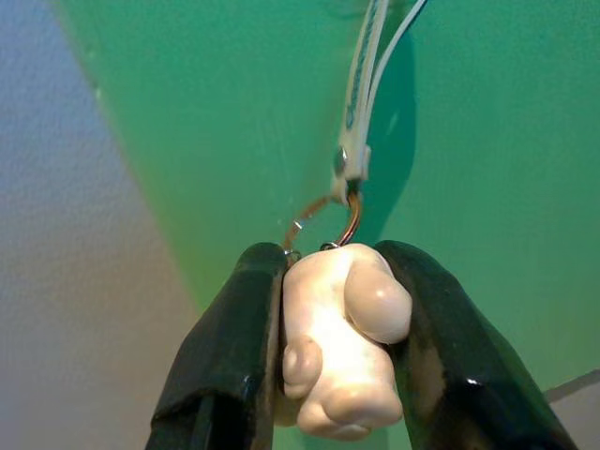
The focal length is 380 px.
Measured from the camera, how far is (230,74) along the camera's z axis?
11.0 centimetres

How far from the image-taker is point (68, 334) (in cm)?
15.2

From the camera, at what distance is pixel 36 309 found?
0.144 m

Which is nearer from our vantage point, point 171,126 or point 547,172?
point 171,126

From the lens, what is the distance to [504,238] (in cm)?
17.7

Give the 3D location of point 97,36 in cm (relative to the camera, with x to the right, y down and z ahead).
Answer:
(-5.4, -4.9, 10.0)

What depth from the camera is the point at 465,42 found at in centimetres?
12.4

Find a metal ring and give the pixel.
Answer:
(328, 220)

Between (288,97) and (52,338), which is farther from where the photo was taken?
(52,338)

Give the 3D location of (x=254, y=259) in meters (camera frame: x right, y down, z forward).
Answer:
(-0.011, 0.008, 0.087)

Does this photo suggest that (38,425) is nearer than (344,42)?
No

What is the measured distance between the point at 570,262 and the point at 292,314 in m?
0.192

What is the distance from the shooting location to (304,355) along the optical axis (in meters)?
0.068

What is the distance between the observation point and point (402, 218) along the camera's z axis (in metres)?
0.152

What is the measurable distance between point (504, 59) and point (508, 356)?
113 millimetres

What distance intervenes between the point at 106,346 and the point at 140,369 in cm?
2.0

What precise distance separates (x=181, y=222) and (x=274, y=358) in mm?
77

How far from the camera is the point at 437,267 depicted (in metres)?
0.079
